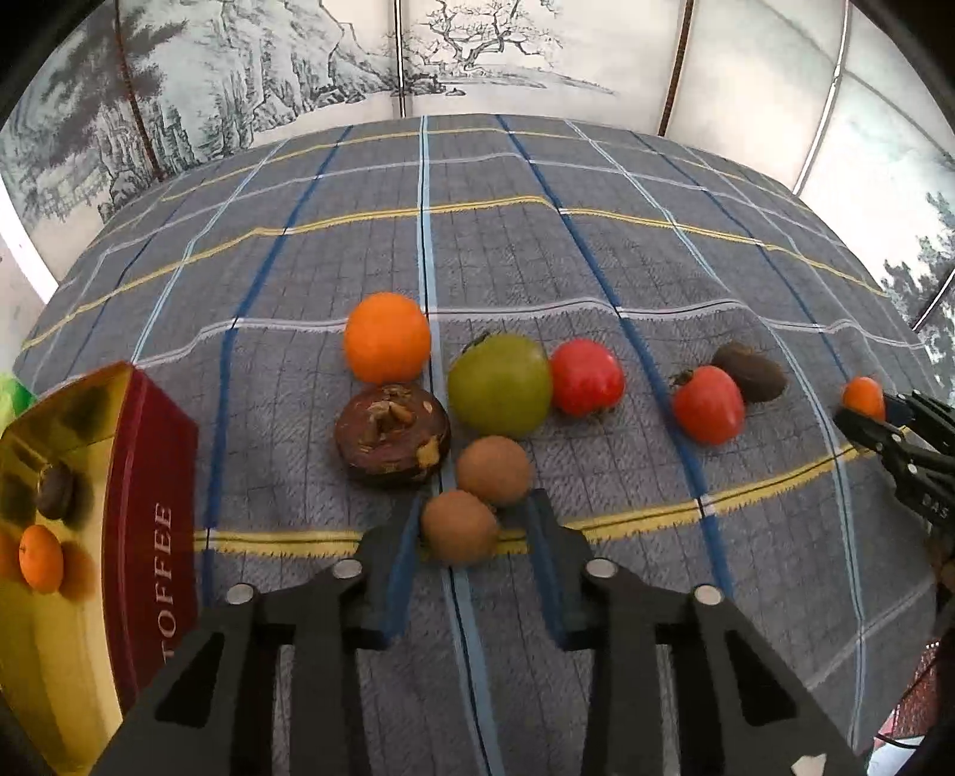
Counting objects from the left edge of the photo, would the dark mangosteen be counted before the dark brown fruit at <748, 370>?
Yes
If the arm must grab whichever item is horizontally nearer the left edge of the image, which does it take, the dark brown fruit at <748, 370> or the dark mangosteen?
The dark mangosteen
